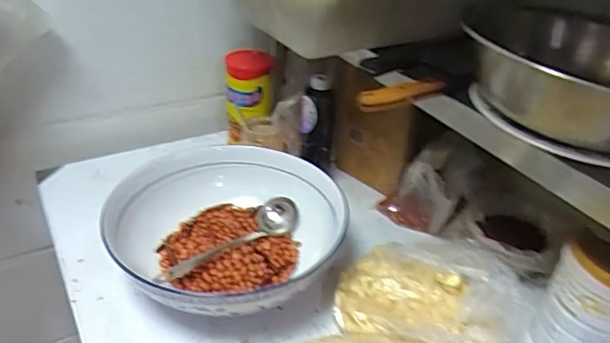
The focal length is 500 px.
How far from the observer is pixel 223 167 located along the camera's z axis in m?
0.891

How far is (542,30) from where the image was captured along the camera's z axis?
68.2cm

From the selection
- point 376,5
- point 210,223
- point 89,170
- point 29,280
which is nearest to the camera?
point 376,5

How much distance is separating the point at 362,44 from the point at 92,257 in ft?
1.895

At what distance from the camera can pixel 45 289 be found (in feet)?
3.744

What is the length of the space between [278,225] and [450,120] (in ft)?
1.074

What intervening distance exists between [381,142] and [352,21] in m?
0.282

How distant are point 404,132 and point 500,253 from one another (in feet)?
0.953

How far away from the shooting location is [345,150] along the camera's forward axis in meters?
1.061

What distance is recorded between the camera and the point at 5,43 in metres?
0.885

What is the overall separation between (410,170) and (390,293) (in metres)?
0.243

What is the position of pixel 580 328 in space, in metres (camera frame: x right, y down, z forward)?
(0.368, 0.209, 0.645)

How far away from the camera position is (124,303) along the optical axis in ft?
2.440

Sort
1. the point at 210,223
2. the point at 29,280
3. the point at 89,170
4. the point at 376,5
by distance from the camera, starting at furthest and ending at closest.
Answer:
the point at 29,280 > the point at 89,170 > the point at 210,223 > the point at 376,5

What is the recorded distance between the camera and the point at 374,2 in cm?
75.8

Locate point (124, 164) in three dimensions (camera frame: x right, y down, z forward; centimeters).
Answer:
(-36.1, -1.4, 100.3)

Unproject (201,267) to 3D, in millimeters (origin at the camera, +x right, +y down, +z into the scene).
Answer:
(-156, 146, 750)

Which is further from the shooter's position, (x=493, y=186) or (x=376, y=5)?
(x=493, y=186)

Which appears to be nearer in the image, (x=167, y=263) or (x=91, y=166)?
(x=167, y=263)

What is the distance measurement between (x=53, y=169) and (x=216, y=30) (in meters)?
0.451

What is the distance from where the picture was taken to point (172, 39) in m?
1.082

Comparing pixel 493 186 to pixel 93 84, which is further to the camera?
pixel 93 84

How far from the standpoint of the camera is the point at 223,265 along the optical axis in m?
0.759
